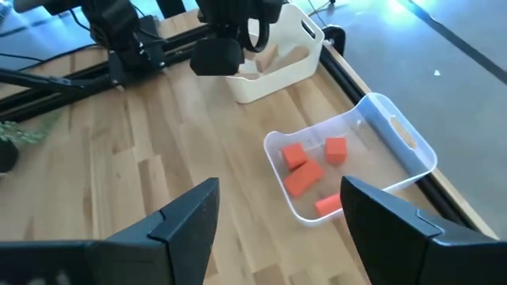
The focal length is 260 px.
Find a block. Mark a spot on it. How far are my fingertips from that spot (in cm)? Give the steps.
Where the fingertips would meet: at (283, 187), depth ≈ 10.9 cm
Block: at (309, 173), depth ≈ 40.8 cm
Forward = object depth - fingertip depth = 40.8 - 10.9 = 29.9 cm
Right of the fingertips ≈ 7.0 cm
Down from the fingertips ≈ 2.9 cm
Distance = √(forward² + right² + down²) = √(29.9² + 7.0² + 2.9²) = 30.8 cm
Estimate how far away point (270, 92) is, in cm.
51.4
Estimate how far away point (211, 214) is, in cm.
9.3
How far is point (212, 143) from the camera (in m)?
0.475
